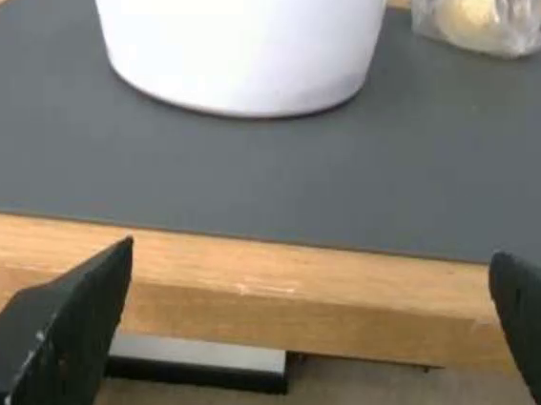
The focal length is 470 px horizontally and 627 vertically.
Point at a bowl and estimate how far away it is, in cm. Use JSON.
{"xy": [240, 14], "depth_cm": 23.7}
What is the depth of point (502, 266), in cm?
12.1
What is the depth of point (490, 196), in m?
0.242
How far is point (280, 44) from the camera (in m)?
0.248
